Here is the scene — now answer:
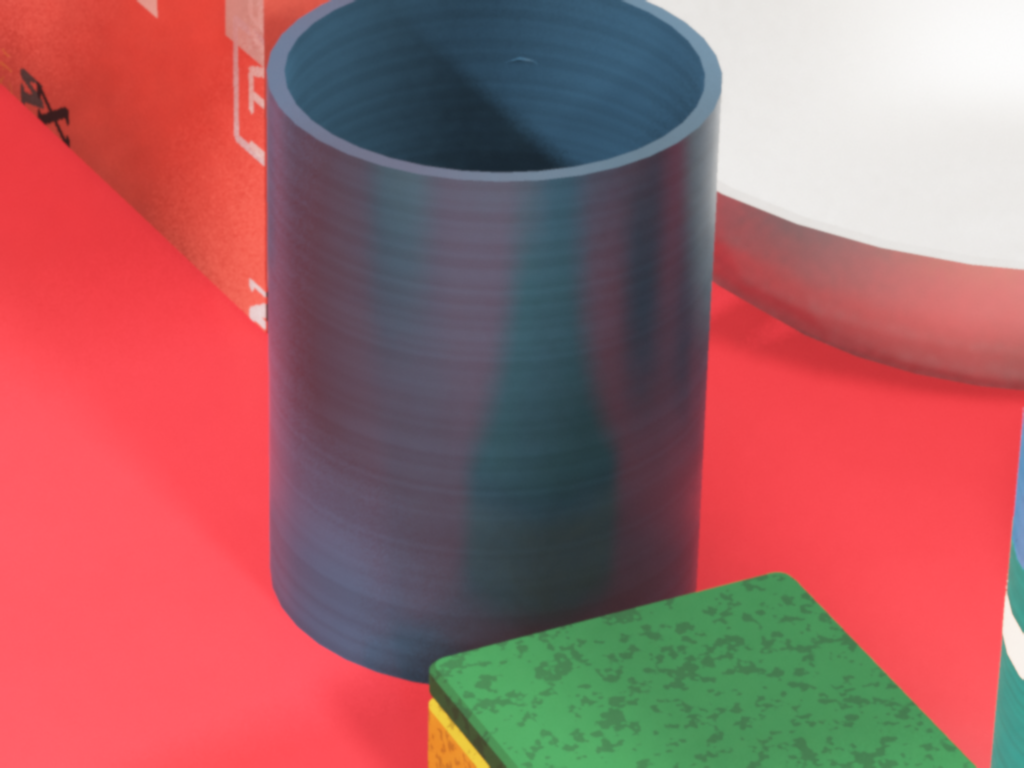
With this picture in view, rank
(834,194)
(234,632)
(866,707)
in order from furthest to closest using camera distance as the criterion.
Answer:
(834,194) → (234,632) → (866,707)

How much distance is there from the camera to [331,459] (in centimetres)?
79.9

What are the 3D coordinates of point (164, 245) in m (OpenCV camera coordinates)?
(-0.070, -0.028, 0.942)

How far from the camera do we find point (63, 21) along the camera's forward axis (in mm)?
960

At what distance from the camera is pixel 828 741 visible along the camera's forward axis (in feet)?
2.472

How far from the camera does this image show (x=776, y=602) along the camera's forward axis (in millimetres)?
787

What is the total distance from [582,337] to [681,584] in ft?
0.220

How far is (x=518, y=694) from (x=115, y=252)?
20.8 cm

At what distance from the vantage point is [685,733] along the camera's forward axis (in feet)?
2.475

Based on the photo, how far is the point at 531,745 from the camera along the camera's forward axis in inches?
29.55

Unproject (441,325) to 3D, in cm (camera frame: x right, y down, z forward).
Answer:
(-1.2, -1.0, 77.4)

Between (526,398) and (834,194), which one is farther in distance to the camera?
(834,194)

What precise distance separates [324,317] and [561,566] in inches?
2.35

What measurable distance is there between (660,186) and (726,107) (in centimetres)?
19.3

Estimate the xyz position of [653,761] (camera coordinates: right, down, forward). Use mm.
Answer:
(23, 60, 748)

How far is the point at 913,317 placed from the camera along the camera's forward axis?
0.848m

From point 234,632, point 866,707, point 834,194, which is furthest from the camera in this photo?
point 834,194

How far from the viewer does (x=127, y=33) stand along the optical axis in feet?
3.062

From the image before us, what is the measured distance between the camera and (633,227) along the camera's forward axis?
773 millimetres

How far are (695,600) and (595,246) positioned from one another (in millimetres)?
64

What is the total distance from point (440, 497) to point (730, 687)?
62 mm

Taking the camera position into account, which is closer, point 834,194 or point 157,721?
point 157,721
